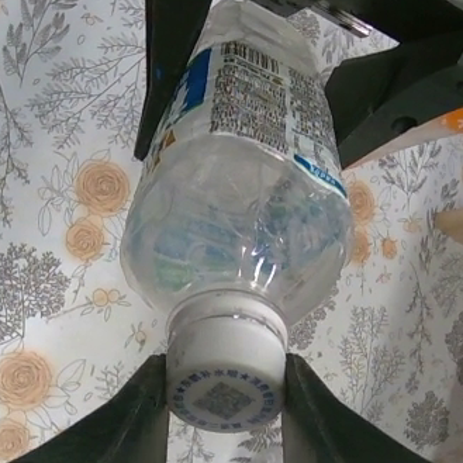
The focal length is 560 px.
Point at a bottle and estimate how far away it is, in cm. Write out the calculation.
Location: (239, 231)
Endpoints: (142, 178), (342, 267)
Apparent span = sqrt((342 - 142)**2 + (267 - 178)**2) = 219 px
Actual span ~ 6.4 cm
Depth = focal length * actual span / apparent span = 560 * 6.4 / 219 = 16.4 cm
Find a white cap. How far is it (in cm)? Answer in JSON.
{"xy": [227, 334], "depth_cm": 12.9}
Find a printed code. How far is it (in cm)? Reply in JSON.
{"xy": [242, 51], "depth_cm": 19.0}
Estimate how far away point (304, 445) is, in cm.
8.7
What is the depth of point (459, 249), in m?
0.575
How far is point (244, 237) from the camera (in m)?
0.148
